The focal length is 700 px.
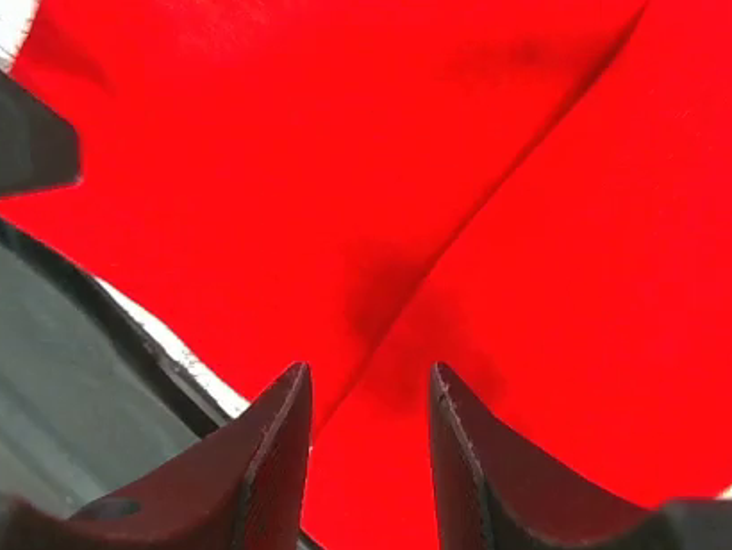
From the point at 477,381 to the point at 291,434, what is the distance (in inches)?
2.66

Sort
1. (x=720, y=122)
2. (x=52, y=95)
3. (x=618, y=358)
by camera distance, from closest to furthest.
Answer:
(x=720, y=122) → (x=618, y=358) → (x=52, y=95)

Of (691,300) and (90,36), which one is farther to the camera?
(90,36)

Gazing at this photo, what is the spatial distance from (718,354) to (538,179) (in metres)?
0.06

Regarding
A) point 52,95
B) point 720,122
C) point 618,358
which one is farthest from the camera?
point 52,95

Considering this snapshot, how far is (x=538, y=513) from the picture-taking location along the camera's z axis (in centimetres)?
7.3

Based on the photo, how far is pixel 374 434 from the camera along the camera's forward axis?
0.613 feet

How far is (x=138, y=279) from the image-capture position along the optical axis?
0.639 feet

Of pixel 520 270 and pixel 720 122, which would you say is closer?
pixel 720 122

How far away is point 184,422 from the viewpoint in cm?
21.3

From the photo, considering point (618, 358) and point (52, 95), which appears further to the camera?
point (52, 95)

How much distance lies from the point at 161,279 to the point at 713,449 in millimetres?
146

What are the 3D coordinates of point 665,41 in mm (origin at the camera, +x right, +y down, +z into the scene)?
(58, -45, 136)

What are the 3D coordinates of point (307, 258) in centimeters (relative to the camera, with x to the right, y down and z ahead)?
(-1.5, -0.4, 17.8)

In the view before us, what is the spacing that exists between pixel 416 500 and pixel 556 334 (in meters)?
0.06

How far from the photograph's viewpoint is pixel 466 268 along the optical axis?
0.17m

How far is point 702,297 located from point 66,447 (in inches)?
7.82

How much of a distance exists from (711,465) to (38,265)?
0.19m

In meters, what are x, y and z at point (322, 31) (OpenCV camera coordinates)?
(-0.010, -0.054, 0.157)

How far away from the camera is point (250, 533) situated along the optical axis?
7.8 cm

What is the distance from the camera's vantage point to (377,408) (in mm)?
184

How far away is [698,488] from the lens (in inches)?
6.39

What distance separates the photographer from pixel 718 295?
0.15 m
